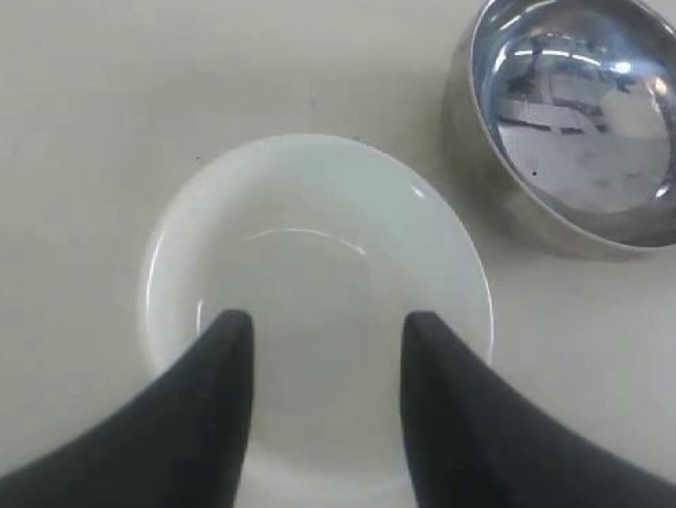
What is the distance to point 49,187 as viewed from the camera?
271 mm

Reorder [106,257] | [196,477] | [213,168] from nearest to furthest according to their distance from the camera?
1. [196,477]
2. [213,168]
3. [106,257]

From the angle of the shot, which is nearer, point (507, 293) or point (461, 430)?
point (461, 430)

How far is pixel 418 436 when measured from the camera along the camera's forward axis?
111 mm

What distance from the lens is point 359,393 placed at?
27.5 centimetres

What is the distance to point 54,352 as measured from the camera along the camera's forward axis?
0.251m

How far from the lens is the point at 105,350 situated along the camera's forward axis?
0.256 metres

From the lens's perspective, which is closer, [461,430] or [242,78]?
[461,430]

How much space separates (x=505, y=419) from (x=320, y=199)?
0.201 metres

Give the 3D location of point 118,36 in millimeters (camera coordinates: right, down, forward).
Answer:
(-101, -101, 304)

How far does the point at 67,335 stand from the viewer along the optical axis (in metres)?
0.254

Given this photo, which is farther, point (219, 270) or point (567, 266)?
point (567, 266)

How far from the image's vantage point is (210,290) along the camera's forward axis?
0.895 feet

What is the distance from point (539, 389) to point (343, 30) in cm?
20.3

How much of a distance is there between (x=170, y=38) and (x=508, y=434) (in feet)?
0.927

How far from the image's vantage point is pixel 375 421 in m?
0.273

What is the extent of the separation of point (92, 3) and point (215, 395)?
0.275 m

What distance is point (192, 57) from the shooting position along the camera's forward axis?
12.26 inches

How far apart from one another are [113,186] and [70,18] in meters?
0.087

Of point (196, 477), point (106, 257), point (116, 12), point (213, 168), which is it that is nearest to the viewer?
point (196, 477)

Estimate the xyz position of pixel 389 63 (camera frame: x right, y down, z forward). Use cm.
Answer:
(2.7, -10.0, 34.3)

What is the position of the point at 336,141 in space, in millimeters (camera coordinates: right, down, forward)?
(-1, -45, 260)

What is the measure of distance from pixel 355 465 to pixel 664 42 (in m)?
0.252
